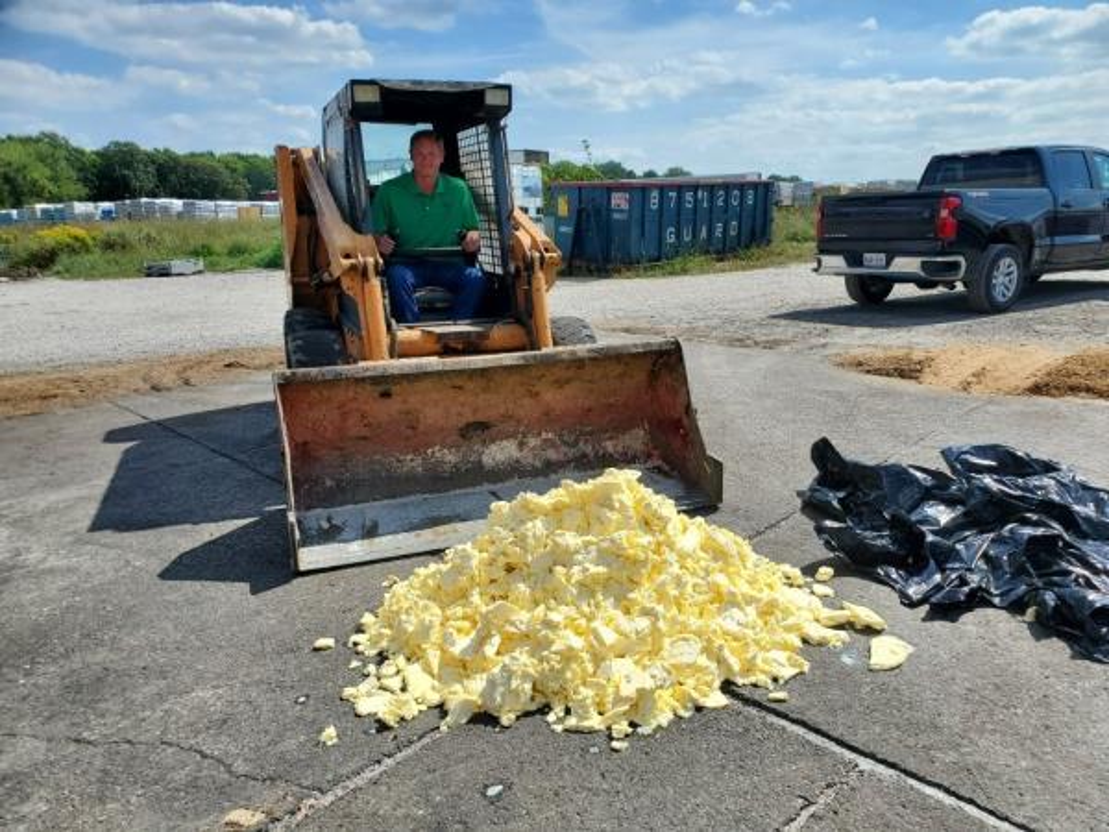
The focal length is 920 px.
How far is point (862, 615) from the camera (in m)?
3.826
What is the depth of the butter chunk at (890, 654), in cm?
359.6
